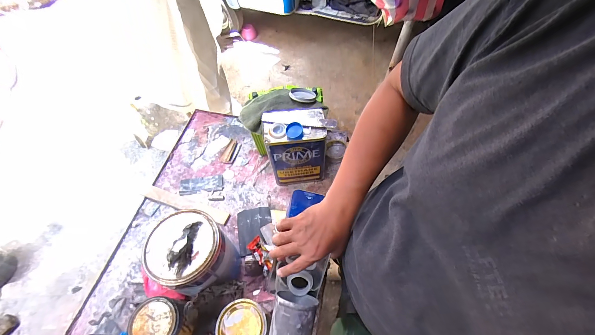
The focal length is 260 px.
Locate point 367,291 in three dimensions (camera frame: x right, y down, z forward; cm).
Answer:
(9.9, 17.5, 36.4)

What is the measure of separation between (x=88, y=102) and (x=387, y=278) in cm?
207.5

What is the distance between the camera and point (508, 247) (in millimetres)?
213

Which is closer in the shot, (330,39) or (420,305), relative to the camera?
(420,305)

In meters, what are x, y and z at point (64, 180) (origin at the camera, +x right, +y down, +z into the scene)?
(-1.507, 0.083, 1.667)

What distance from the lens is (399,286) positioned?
0.317 m

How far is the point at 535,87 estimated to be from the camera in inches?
7.50

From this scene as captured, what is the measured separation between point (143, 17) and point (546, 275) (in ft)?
4.414

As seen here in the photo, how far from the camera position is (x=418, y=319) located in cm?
30.3

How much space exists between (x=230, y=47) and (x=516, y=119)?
2.703 meters

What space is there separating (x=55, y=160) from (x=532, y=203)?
7.453 feet

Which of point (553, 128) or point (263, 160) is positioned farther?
point (263, 160)

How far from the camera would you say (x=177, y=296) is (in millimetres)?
649

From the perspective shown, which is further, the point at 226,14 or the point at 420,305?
the point at 226,14

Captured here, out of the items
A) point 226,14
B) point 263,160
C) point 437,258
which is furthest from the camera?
point 226,14

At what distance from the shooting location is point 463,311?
0.854ft

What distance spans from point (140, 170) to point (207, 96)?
86.1 centimetres

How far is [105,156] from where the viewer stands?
5.828 ft

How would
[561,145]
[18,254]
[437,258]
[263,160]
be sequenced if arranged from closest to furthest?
1. [561,145]
2. [437,258]
3. [263,160]
4. [18,254]

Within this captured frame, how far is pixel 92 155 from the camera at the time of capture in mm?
1751

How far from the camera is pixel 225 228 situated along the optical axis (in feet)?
2.608

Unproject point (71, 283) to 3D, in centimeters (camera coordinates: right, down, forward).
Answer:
(-122.0, 62.5, 139.0)

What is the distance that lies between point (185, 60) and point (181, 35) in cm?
10.3
